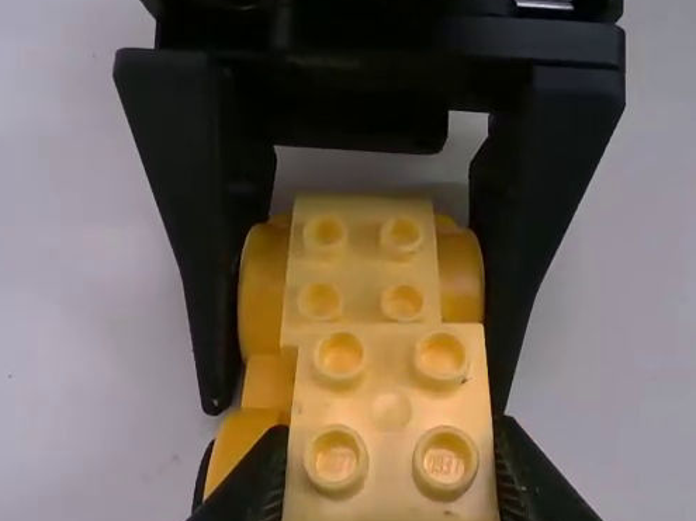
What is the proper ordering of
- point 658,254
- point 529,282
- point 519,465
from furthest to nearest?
point 658,254 > point 529,282 > point 519,465

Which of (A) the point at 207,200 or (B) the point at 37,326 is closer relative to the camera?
(A) the point at 207,200

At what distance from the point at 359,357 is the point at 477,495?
0.028 metres

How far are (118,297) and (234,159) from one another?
6.7 cm

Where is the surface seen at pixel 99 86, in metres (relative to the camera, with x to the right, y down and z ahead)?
(-0.091, -0.064, 0.207)

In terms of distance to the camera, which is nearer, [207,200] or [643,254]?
[207,200]

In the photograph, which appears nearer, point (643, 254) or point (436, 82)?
point (436, 82)

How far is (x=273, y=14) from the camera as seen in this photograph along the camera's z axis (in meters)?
0.106

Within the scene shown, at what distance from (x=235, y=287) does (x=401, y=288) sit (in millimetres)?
37

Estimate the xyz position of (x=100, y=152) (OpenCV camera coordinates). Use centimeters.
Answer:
(-8.2, -3.6, 18.9)

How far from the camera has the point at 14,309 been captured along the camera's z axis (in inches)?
6.13

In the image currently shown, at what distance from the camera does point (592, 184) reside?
0.594 feet

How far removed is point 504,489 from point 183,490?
0.274ft

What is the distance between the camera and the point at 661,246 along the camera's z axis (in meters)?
0.167

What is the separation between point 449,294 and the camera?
0.377 ft

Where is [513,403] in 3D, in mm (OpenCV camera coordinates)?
(43, 37, 140)

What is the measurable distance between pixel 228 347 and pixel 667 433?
0.366 ft

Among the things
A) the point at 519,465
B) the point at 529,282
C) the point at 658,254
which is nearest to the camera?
the point at 519,465

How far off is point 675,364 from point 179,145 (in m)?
0.138

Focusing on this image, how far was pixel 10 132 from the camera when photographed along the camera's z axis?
0.194m

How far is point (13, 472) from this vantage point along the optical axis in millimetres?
132

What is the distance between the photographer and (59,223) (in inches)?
6.77

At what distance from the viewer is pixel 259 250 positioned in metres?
0.120
